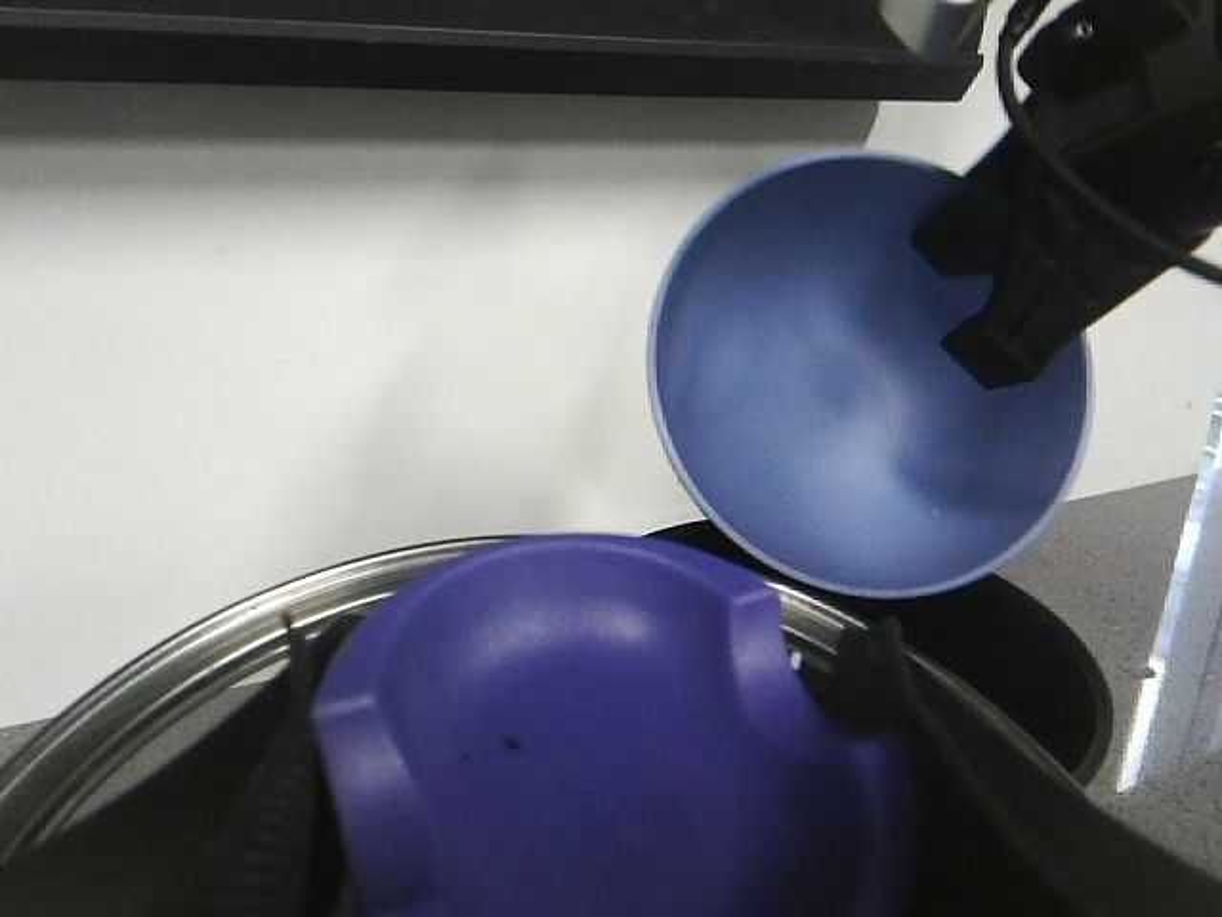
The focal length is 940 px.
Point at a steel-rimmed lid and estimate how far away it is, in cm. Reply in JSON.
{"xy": [151, 660], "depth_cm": 17.7}
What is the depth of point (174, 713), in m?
0.175
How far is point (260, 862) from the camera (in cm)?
7.0
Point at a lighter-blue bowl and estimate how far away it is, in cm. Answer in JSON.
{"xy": [842, 383], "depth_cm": 35.3}
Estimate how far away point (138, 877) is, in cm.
6.3
